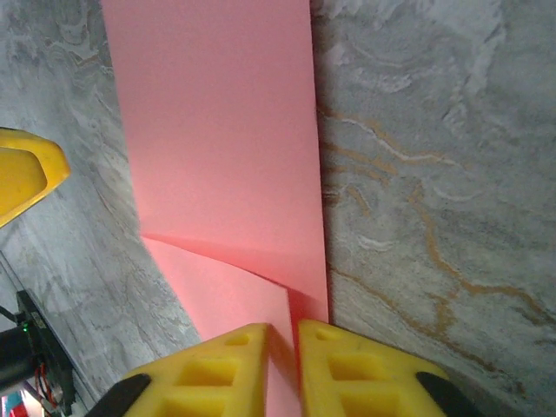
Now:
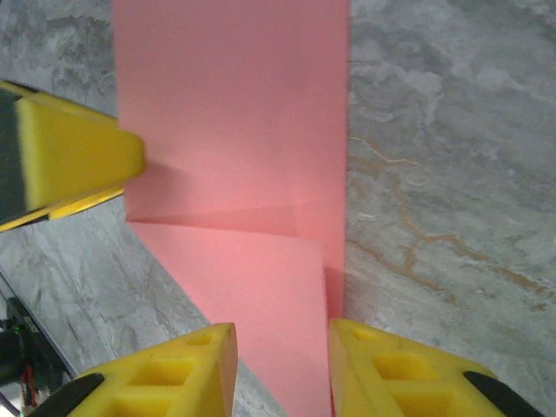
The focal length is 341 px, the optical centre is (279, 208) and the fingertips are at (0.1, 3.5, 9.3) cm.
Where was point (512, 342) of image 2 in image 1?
out of view
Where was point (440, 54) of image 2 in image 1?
out of view
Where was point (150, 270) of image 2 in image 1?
[126, 281]
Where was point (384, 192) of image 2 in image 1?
[399, 208]
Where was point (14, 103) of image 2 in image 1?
out of view
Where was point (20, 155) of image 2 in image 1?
out of view
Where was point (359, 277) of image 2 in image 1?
[364, 330]
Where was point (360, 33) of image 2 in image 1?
out of view
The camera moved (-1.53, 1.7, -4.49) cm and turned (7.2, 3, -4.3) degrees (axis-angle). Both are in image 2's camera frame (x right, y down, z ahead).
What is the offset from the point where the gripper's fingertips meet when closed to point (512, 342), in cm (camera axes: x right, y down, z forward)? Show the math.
Same point in image 1: out of view, so can't triangulate
Depth by eye: about 9.6 cm
Right of the camera = (x - centre x) * depth / focal length = (512 - 279) * 9.6 / 341 = 6.6 cm
Down from the camera = (y - centre y) * depth / focal length = (342 - 208) * 9.6 / 341 = 3.8 cm
From the fingertips = (right, down, depth) - fingertips = (6.6, 3.8, 9.6) - (0.1, 3.5, 9.3) = (6.5, 0.3, 0.3) cm
If I closed now, would that point be between the fingertips? no
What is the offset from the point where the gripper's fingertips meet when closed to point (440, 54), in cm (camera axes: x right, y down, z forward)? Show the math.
Same point in image 1: out of view, so can't triangulate
Depth by eye: about 10.7 cm
Right of the camera = (x - centre x) * depth / focal length = (440 - 279) * 10.7 / 341 = 5.1 cm
Down from the camera = (y - centre y) * depth / focal length = (54 - 208) * 10.7 / 341 = -4.8 cm
From the fingertips = (right, down, depth) - fingertips = (5.1, -4.8, 10.7) - (0.1, 3.5, 9.3) = (5.0, -8.3, 1.4) cm
If I closed now, would that point be between the fingertips? no
